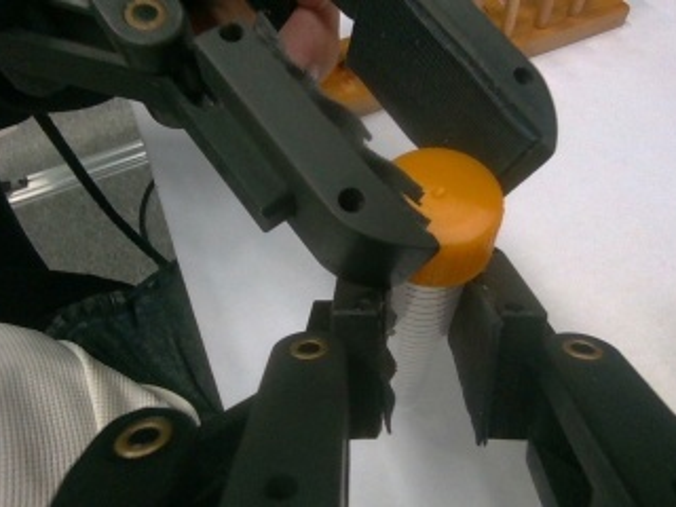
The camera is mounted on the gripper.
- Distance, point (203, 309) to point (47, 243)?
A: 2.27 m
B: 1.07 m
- B
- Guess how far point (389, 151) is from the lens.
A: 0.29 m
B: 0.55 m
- A
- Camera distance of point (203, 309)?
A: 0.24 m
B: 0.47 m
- A
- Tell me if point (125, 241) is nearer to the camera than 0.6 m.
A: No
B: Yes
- A
